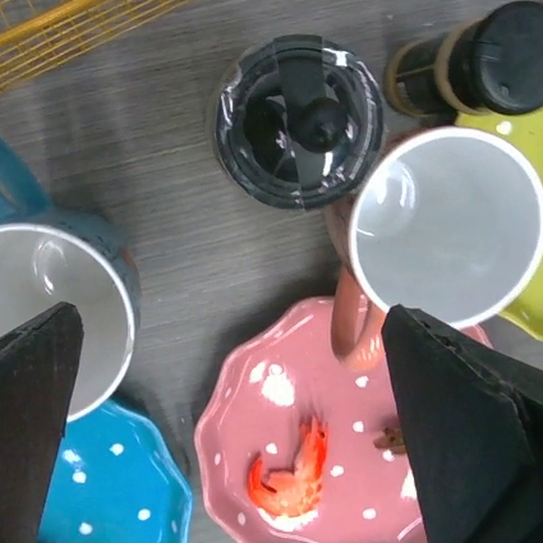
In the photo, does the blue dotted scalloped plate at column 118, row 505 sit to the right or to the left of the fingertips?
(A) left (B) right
A
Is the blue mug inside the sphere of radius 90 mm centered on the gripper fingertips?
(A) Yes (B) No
B
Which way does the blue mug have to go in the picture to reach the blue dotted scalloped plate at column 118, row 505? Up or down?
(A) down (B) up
A
